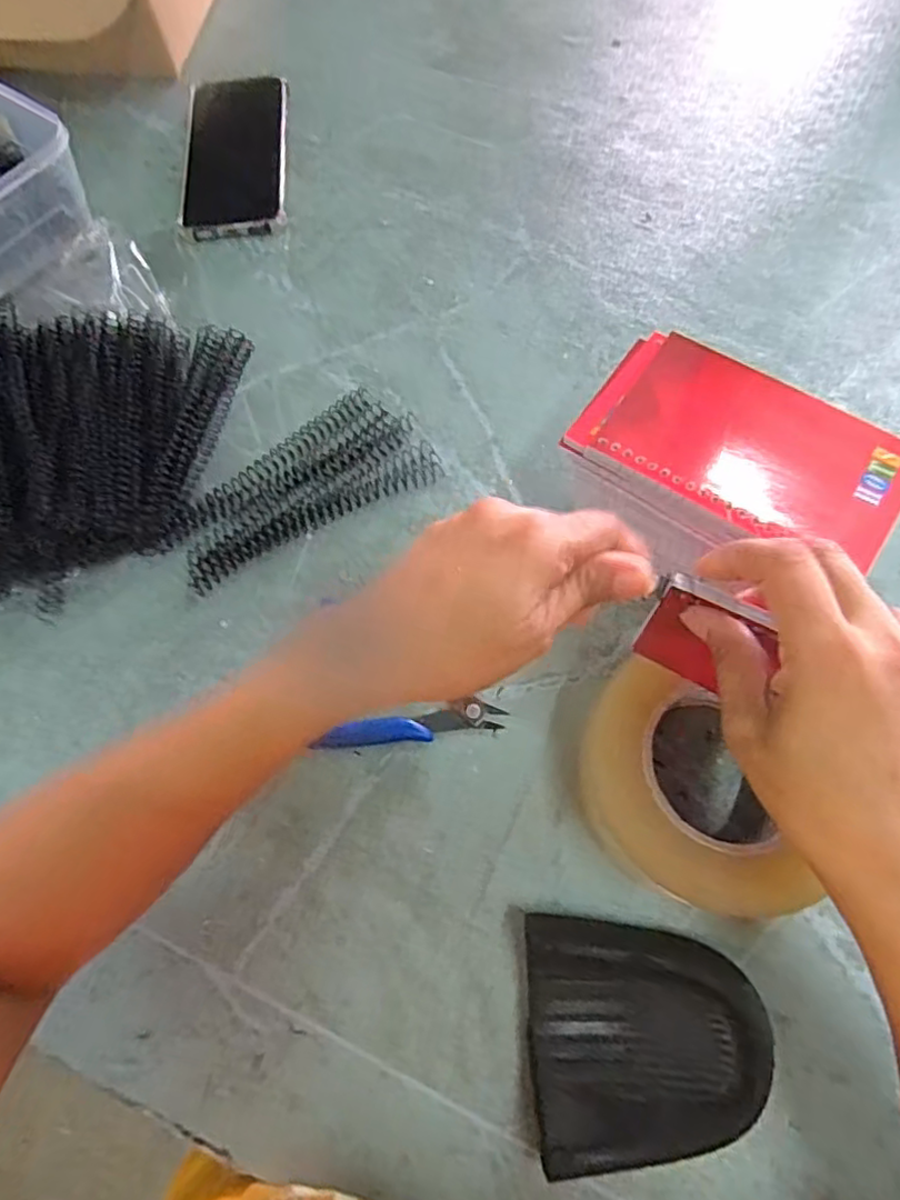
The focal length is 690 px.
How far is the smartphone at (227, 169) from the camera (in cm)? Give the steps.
Edges: (236, 79), (233, 236)
Actual size across the line of sight ≈ 12.5 cm
Apparent size = √((236 − 233)² + (236 − 79)²) = 157 px
Distance = focal length × actual size ÷ apparent size = 690 × 12.5 ÷ 157 = 54.9 cm
